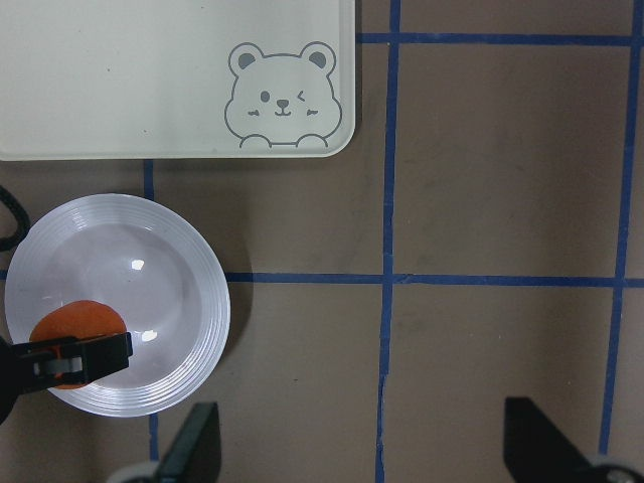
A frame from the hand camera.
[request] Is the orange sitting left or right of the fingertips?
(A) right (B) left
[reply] B
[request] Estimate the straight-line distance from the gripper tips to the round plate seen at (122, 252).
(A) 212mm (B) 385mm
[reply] B
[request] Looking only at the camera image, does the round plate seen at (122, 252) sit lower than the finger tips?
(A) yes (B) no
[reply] B
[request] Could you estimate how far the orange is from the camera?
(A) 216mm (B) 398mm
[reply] B
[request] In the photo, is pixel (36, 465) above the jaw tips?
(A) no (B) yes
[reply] A
